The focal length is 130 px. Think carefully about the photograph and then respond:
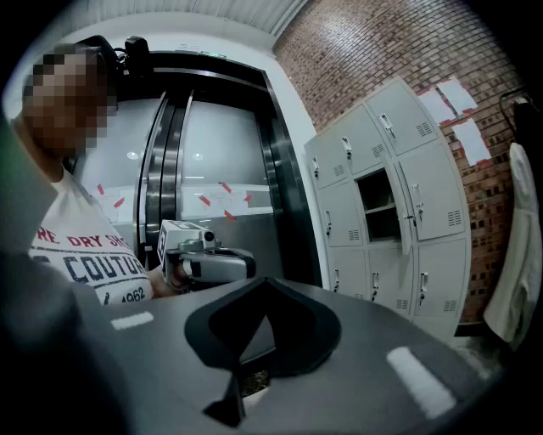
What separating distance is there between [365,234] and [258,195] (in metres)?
0.802

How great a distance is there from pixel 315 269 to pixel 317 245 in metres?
0.183

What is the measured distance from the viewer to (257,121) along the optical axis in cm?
118.0

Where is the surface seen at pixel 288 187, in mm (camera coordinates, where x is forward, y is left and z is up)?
(1000, -137, 223)

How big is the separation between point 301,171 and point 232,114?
2.960ft

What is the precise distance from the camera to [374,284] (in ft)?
2.033

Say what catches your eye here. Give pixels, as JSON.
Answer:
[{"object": "open locker", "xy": [379, 205]}]

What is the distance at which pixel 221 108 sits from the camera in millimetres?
1004

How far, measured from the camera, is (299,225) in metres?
0.934

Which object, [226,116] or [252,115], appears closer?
[226,116]

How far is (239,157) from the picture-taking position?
3.250 ft

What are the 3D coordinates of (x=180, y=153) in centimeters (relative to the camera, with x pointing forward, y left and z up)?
(75.1, 65.4, 44.4)

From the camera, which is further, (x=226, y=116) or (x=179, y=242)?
(x=226, y=116)

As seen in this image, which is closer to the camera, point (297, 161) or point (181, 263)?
point (181, 263)

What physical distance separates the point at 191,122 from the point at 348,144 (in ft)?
4.035

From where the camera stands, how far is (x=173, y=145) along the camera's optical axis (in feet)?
2.441

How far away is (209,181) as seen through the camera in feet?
2.712

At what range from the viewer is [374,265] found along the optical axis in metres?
0.631
